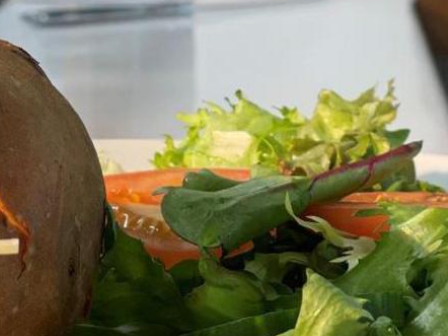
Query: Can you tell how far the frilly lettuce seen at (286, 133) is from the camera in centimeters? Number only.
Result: 64.7
